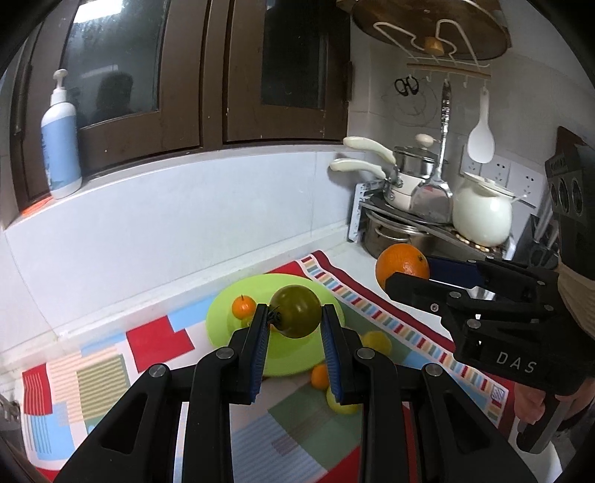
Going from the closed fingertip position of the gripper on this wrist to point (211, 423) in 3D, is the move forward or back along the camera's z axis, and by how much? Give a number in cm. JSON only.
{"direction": "back", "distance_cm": 8.5}

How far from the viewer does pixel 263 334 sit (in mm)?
97

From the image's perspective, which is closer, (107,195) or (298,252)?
(107,195)

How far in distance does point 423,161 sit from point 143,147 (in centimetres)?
55.5

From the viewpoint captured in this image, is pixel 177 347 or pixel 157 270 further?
pixel 157 270

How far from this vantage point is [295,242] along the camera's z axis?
0.508 meters

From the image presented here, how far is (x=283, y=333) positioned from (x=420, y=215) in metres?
0.455

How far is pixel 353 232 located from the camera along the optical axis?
1.956 ft

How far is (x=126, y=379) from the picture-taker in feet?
0.756

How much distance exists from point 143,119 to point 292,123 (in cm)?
31.1

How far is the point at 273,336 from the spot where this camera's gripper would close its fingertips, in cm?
23.1

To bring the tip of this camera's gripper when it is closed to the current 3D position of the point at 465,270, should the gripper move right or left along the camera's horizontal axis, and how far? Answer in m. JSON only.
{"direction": "right", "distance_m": 0.122}

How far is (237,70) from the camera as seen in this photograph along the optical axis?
314 mm

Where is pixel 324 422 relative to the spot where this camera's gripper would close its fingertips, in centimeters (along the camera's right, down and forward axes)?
(3.6, 17.4, 9.1)

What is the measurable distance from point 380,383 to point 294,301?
60 mm

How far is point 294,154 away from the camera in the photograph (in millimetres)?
411

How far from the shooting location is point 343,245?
1.998ft

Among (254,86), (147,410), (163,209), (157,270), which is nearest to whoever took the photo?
(147,410)

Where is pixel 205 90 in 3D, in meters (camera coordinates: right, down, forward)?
(-0.156, -0.282, 0.301)

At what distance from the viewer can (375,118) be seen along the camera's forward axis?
50.9 cm

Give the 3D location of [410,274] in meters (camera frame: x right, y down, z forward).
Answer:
(0.074, 0.014, 0.133)

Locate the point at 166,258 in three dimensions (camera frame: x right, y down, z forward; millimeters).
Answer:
(-208, 9, 330)

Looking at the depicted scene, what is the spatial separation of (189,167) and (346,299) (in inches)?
14.07

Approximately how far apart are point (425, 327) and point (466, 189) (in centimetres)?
28.7

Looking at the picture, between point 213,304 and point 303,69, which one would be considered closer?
point 213,304

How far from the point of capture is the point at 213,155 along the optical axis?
0.336 m

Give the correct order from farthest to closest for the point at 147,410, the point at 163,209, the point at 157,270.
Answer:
the point at 157,270 → the point at 163,209 → the point at 147,410
